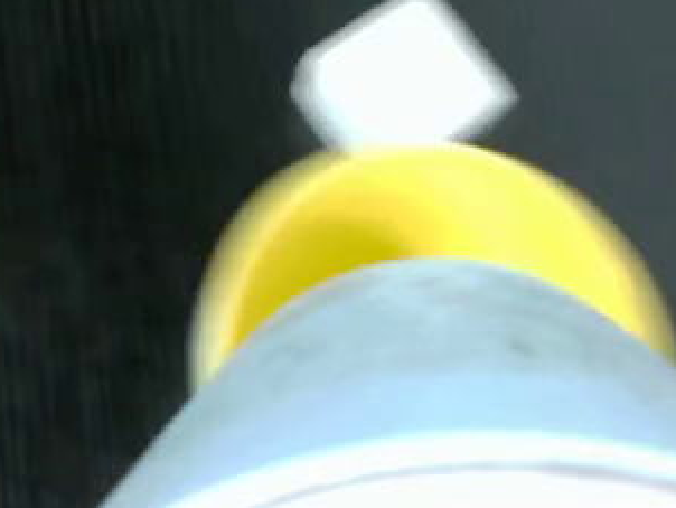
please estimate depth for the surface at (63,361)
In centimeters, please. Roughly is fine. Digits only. 34
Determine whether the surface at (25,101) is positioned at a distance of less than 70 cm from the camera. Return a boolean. True
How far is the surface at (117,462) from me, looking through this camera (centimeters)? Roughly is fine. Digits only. 33
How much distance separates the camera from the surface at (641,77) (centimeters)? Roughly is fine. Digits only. 38
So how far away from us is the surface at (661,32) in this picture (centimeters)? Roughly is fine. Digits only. 38
